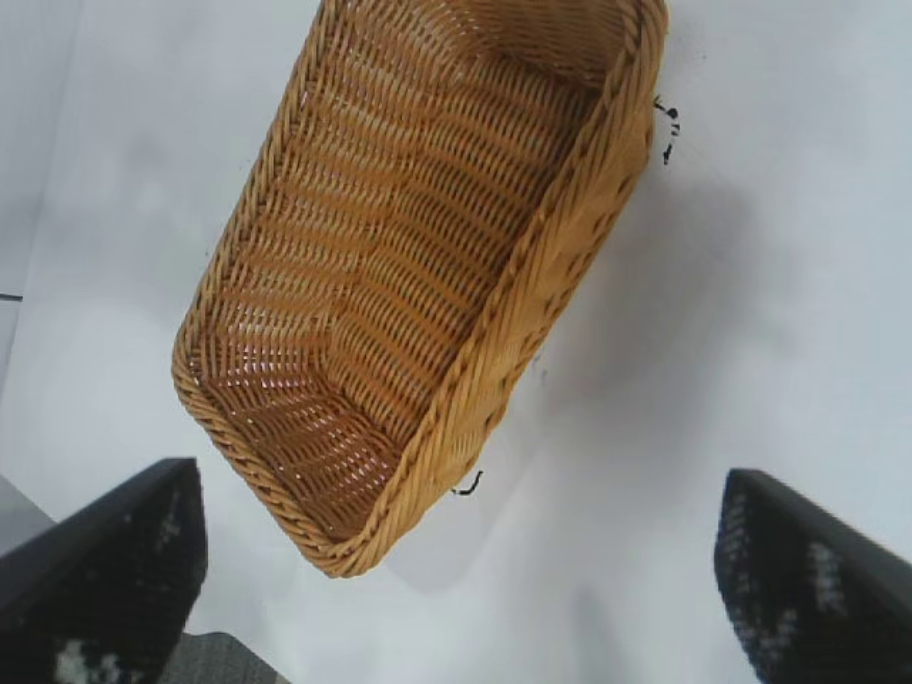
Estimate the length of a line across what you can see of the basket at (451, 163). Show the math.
True size ≈ 17.6 cm
Opposite edges: (248, 180), (558, 315)
Apparent size = √((558 - 248)² + (315 - 180)²) = 338 px
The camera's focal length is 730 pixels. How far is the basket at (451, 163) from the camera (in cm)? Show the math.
Distance = focal length × true size / apparent size = 730 × 17.6 / 338 = 38.0 cm
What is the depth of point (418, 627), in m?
0.390
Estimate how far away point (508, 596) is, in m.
0.359
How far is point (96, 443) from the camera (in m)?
0.579
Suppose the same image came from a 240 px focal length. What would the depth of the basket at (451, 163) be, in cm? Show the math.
Distance = focal length × true size / apparent size = 240 × 17.6 / 338 = 12.5 cm
